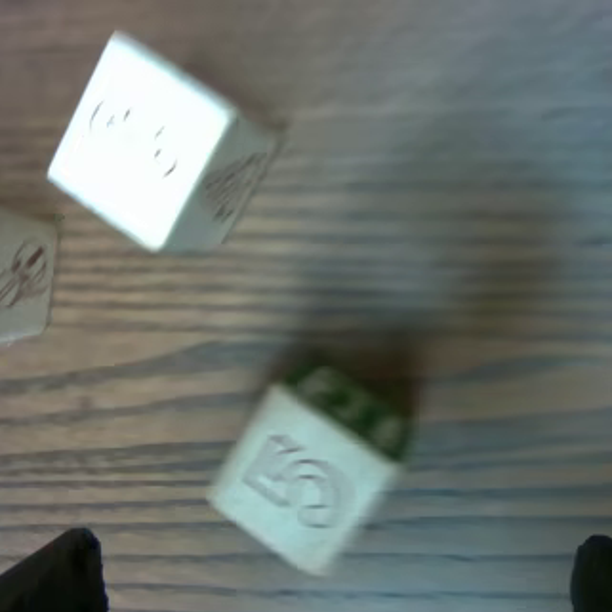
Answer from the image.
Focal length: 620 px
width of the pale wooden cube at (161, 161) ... 3.9 cm.
